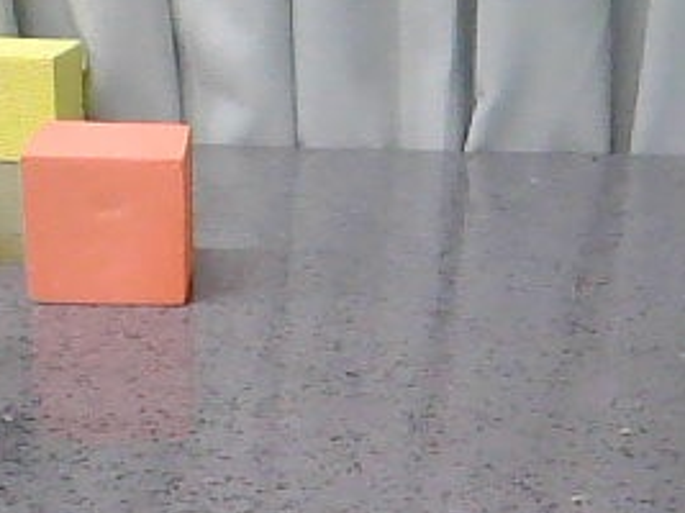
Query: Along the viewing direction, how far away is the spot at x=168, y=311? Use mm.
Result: 496 mm.
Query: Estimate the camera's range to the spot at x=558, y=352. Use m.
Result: 0.467 m.
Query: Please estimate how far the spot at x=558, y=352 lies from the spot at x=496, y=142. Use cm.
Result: 32.9 cm.
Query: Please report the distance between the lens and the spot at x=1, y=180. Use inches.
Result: 26.6 in.
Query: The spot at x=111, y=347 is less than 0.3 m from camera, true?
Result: No.
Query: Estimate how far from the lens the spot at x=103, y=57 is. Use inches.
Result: 29.9 in.
